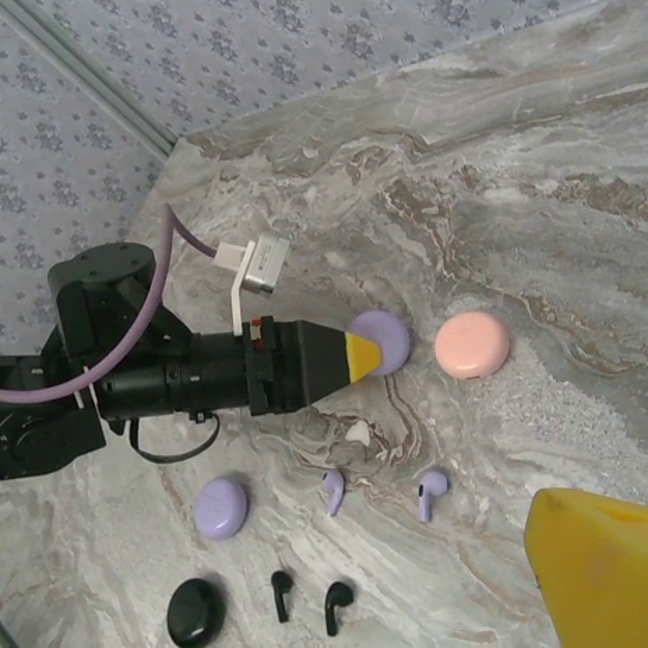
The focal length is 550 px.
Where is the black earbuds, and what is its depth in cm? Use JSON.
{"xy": [282, 594], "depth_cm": 37.7}
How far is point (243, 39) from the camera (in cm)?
69.2
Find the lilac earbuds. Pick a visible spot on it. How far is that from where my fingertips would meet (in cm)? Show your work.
Where the fingertips would meet: pixel (259, 519), depth ≈ 9.3 cm
Lilac earbuds: pixel (333, 490), depth ≈ 39.6 cm
Forward = object depth − fingertip depth = 39.6 − 9.3 = 30.3 cm
Right of the fingertips ≈ 5.7 cm
Down from the fingertips ≈ 9.4 cm
Total distance = √(forward² + right² + down²) = √(30.3² + 5.7² + 9.4²) = 32.2 cm
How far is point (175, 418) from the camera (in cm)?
56.1
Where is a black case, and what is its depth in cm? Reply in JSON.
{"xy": [194, 610], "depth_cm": 40.7}
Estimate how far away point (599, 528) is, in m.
0.075
